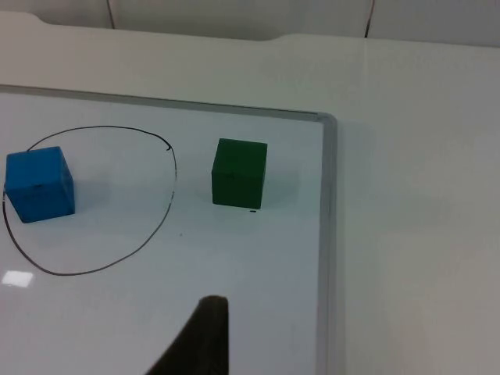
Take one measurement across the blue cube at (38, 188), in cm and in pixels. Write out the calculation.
Physical size ≈ 6.6 cm
Opposite edges: (31, 150), (45, 218)
Size in the image = sqrt((45 - 31)^2 + (218 - 150)^2) = 69 px
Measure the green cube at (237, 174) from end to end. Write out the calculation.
Physical size ≈ 6.6 cm
Opposite edges: (234, 206), (242, 140)
Size in the image = sqrt((242 - 234)^2 + (206 - 140)^2) = 66 px
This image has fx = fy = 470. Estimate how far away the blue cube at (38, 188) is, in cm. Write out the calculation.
Depth = focal length * physical size / size in the image = 470 * 6.6 / 69 = 45.0 cm
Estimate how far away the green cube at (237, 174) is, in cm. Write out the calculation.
Depth = focal length * physical size / size in the image = 470 * 6.6 / 66 = 47.0 cm
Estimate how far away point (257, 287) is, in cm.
42.0
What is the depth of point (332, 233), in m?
0.46
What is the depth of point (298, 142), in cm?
54.9
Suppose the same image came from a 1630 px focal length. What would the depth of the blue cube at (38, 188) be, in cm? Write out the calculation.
Depth = focal length * physical size / size in the image = 1630 * 6.6 / 69 = 155.9 cm
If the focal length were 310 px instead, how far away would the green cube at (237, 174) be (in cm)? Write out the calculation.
Depth = focal length * physical size / size in the image = 310 * 6.6 / 66 = 31.0 cm
